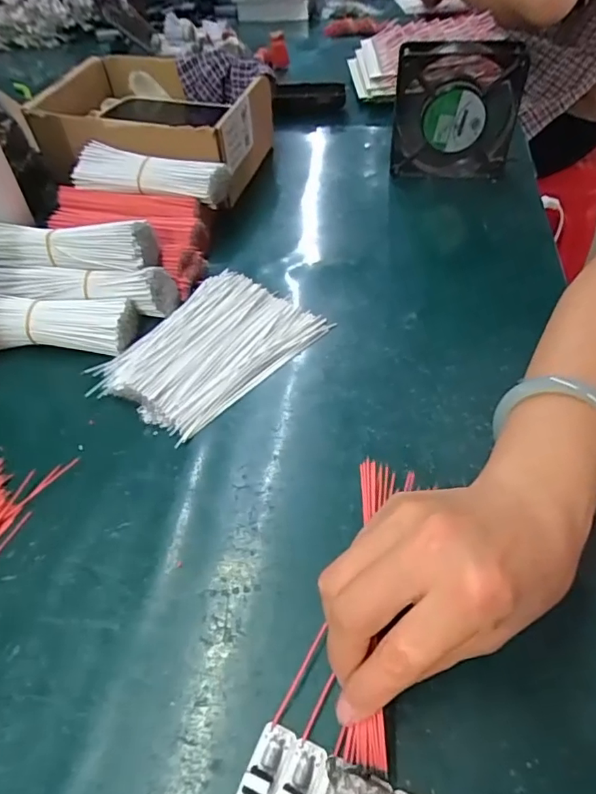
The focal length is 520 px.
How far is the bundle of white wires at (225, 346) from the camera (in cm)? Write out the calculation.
Edge pixels: (86, 395), (333, 324)
Actual size ≈ 19.7 cm
Apparent size = √((333 − 86)² + (395 − 324)²) = 257 px
Distance = focal length × actual size / apparent size = 520 × 19.7 / 257 = 39.9 cm
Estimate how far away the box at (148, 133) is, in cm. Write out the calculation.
Edge pixels: (23, 107), (273, 143)
Actual size ≈ 27.7 cm
Apparent size = √((273 − 23)² + (143 − 107)²) = 253 px
Distance = focal length × actual size / apparent size = 520 × 27.7 / 253 = 56.9 cm
